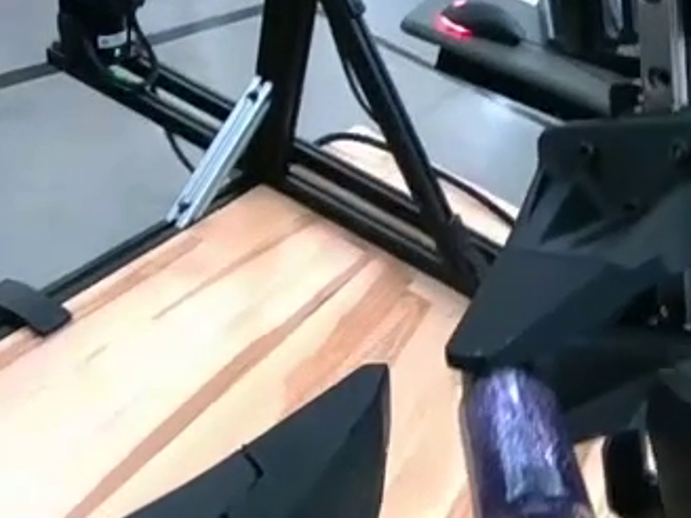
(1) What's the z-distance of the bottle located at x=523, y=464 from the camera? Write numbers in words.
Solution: Ninety-six millimetres
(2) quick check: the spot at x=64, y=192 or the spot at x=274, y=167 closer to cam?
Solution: The spot at x=274, y=167
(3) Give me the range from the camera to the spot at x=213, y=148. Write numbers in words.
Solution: Six hundred forty-two millimetres
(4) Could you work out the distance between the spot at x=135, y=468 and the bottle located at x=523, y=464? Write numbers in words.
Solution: Three hundred ninety-five millimetres
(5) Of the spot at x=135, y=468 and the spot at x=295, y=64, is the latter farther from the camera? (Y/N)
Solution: Y
